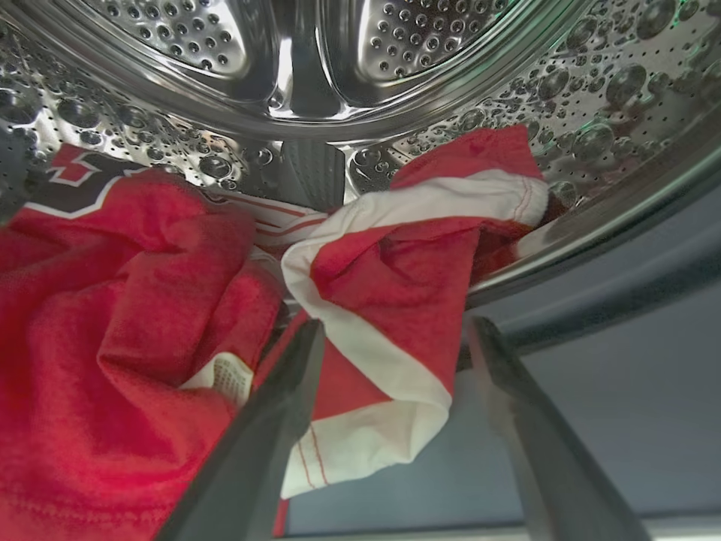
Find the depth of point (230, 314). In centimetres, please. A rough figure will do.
Roughly 15 centimetres
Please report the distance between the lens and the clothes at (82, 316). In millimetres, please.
Roughly 137 millimetres
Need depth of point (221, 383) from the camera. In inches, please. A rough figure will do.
Roughly 5 inches
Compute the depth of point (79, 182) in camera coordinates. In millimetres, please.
Roughly 166 millimetres
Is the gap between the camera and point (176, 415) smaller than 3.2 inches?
No
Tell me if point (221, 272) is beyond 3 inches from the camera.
Yes
